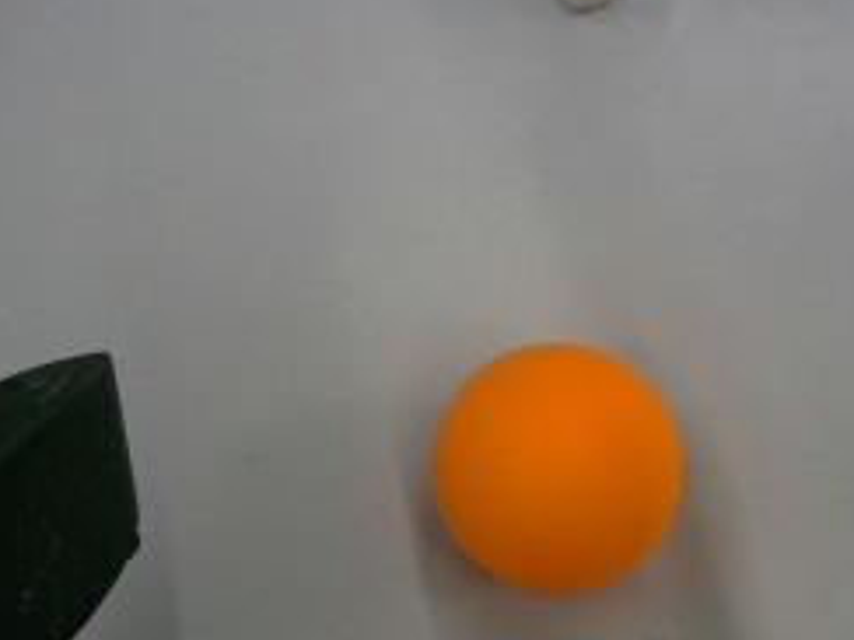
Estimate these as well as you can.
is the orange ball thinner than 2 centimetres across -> no
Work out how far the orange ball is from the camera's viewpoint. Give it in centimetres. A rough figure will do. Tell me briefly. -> About 11 centimetres from the camera.
